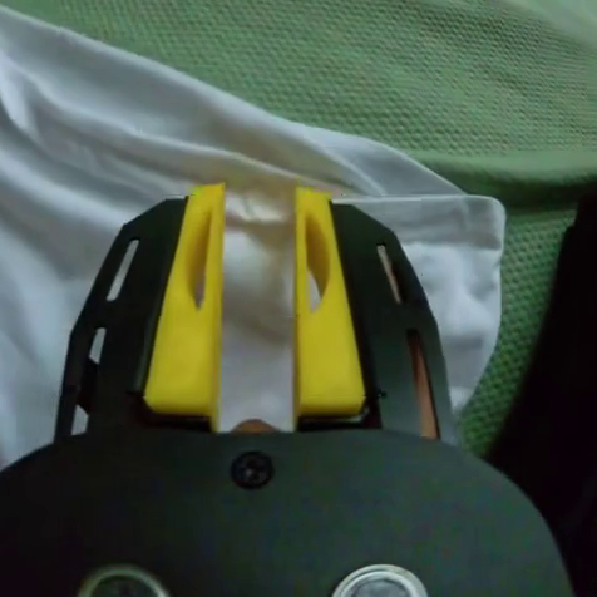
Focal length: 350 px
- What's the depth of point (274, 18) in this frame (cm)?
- Point (274, 18) sits about 18.6 centimetres away.
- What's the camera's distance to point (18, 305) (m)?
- Point (18, 305) sits about 0.159 metres away.
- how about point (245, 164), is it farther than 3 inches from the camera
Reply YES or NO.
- YES
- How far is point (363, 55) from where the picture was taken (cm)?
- I'd estimate 19.7 centimetres.
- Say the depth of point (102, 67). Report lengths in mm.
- Estimated at 154 millimetres.
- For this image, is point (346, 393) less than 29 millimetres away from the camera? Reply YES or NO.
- NO
